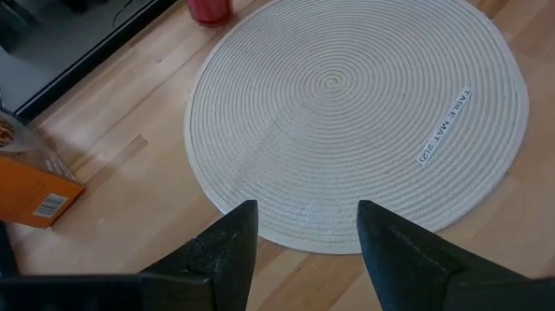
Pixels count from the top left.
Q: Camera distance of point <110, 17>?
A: 51.4 cm
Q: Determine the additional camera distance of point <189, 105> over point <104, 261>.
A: 6.6 cm
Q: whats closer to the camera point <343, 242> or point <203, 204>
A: Point <343, 242>
